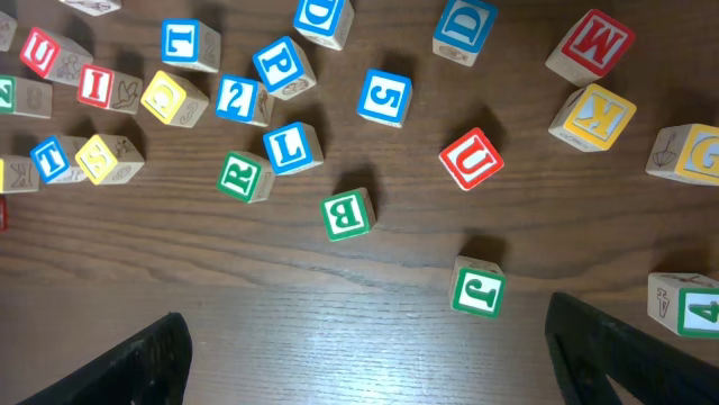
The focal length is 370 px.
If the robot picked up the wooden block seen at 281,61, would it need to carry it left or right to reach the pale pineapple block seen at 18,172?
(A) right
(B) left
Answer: B
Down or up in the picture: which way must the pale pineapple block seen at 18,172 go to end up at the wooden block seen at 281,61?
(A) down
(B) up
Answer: B
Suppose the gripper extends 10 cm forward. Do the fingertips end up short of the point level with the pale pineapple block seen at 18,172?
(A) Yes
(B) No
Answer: A
